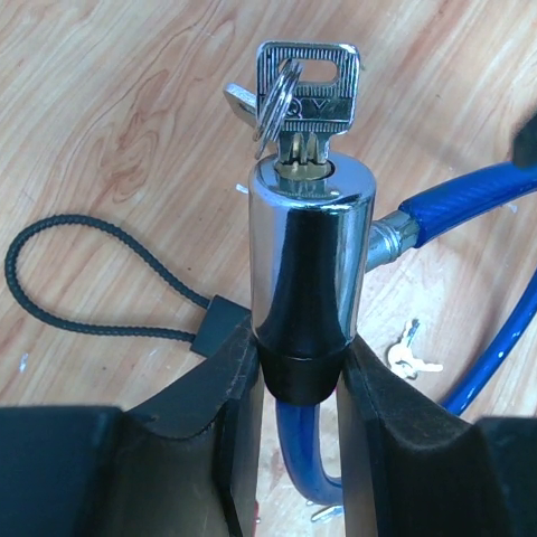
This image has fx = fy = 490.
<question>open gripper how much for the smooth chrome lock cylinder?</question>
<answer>2.3 centimetres</answer>
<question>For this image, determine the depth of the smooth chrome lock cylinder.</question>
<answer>8.6 centimetres</answer>
